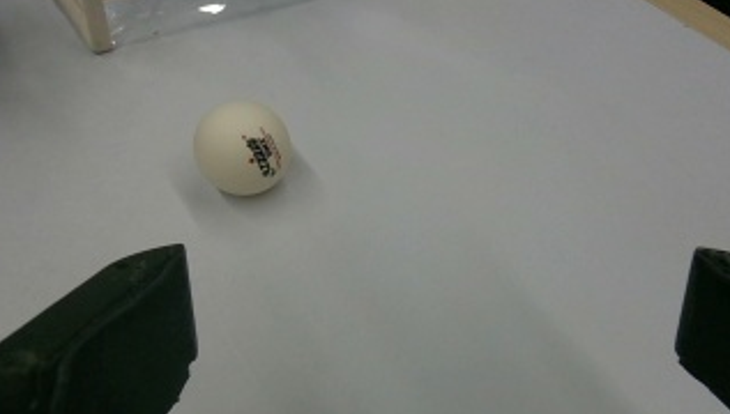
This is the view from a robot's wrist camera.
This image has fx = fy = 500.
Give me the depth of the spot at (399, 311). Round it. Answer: 8 in
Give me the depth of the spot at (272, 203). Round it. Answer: 9 in
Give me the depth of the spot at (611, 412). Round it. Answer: 7 in
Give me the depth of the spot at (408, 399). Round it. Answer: 7 in
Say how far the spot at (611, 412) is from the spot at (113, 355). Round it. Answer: 7 in
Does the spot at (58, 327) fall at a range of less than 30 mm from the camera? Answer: no
